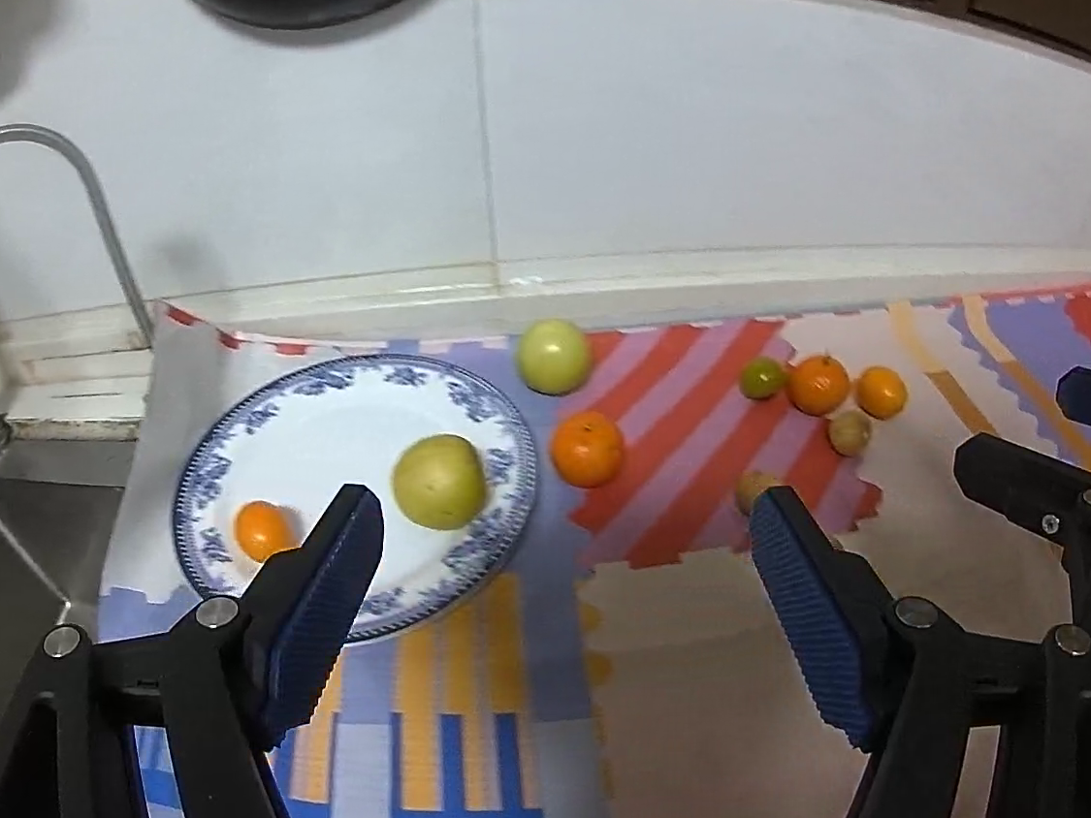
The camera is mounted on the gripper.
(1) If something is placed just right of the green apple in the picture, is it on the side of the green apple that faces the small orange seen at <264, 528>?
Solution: no
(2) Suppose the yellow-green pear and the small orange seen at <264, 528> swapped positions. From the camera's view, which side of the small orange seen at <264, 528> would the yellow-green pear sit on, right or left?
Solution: left
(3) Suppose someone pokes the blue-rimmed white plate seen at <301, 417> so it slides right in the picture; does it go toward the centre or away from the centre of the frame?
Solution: toward the centre
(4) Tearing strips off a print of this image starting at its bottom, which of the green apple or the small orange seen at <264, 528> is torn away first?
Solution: the small orange
